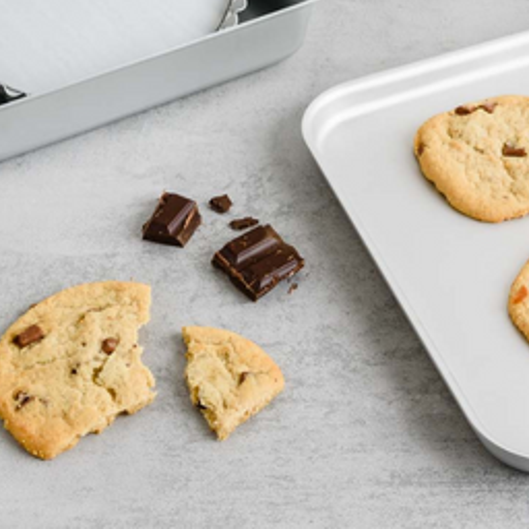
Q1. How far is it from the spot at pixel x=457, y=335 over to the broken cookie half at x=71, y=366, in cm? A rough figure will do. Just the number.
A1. 20

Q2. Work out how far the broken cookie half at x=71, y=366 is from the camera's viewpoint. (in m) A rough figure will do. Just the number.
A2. 0.91

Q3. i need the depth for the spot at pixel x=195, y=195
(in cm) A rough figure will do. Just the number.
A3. 102

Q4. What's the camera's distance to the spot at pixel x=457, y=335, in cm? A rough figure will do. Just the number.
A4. 93

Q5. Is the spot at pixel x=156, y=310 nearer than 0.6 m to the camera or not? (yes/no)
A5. no

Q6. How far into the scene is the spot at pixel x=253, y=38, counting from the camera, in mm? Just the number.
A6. 1058

